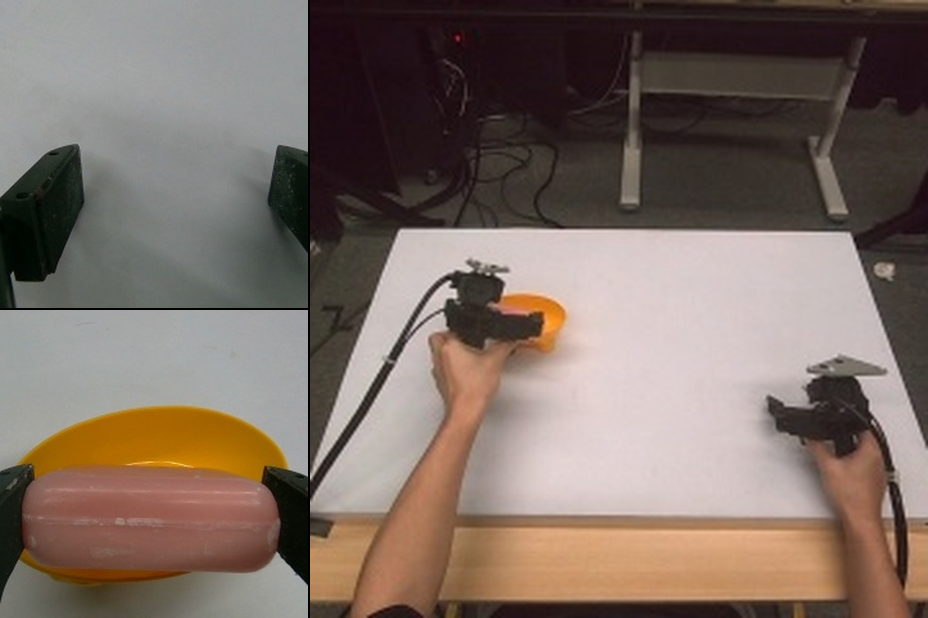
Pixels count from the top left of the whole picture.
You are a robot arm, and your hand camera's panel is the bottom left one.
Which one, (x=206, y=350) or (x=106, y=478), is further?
(x=206, y=350)

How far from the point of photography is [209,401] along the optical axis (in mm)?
217

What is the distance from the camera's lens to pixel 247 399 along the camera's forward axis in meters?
0.223

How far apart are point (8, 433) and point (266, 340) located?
0.231 metres

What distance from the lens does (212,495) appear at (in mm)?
80

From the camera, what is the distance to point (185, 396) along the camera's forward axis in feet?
0.709

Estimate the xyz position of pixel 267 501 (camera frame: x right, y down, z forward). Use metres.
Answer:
(0.032, 0.011, 0.083)

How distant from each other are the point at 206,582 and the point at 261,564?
0.081 metres

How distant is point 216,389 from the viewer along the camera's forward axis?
0.224 m

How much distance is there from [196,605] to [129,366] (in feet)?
0.570

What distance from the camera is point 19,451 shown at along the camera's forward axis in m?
0.175

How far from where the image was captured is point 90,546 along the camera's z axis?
75 millimetres

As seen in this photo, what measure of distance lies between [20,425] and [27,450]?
22mm

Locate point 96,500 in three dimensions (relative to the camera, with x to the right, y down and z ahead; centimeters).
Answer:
(-1.6, 1.0, 7.5)

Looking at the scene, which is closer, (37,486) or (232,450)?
(37,486)

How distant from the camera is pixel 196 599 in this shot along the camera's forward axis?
0.500ft

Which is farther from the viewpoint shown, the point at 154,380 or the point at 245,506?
the point at 154,380

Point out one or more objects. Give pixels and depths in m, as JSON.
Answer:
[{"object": "orange bowl", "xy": [156, 439], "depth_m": 0.145}]
